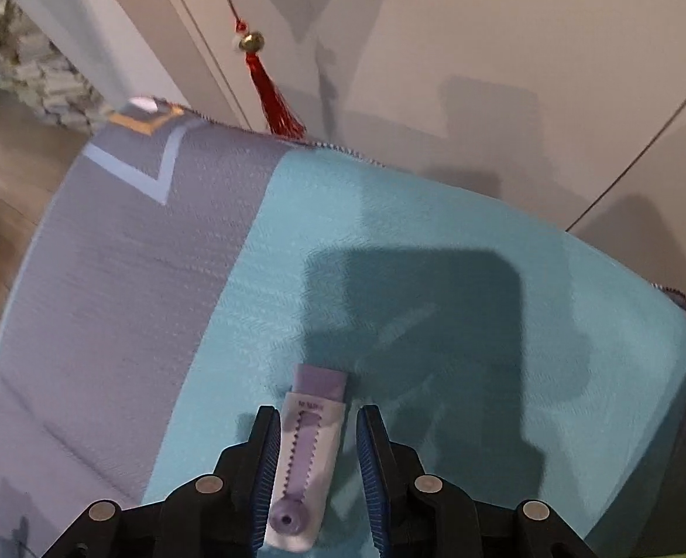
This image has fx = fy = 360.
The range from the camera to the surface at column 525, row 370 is 134 mm.
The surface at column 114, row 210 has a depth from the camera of 181 mm.
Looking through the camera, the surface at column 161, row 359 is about 152 mm away.
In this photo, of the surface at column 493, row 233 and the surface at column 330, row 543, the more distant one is the surface at column 493, row 233.
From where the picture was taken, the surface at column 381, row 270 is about 153 mm away.
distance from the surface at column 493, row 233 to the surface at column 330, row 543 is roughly 153 mm
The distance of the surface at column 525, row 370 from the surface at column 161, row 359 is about 164 mm.
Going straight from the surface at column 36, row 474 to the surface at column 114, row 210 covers 175 mm.
